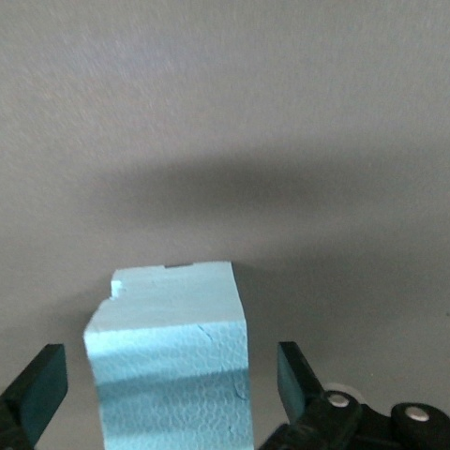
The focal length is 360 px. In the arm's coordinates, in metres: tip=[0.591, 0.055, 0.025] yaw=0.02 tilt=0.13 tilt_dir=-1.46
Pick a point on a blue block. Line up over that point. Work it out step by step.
Blue block: at (170, 361)
Going straight down, the gripper lands at: (173, 366)
Offset right in the picture: about 0.001 m
Offset up in the picture: about 0.025 m
Picture right, in the arm's axes = (cos(yaw), sin(yaw)) = (cos(0.02), sin(0.02)) = (1.000, 0.020)
Picture up, in the arm's axes = (-sin(yaw), cos(yaw)) = (-0.020, 1.000)
Move = offset right * picture right + offset up * picture up = 0.001 * (1.000, 0.020) + 0.025 * (-0.020, 1.000) = (0.001, 0.025) m
Goal = tip + move = (0.591, 0.055) + (0.001, 0.025) = (0.592, 0.080) m
Length of the move = sqrt(0.001^2 + 0.025^2) = 0.025 m
Lined up already (within 0.02 m)? 0.025 >= 0.02, so no
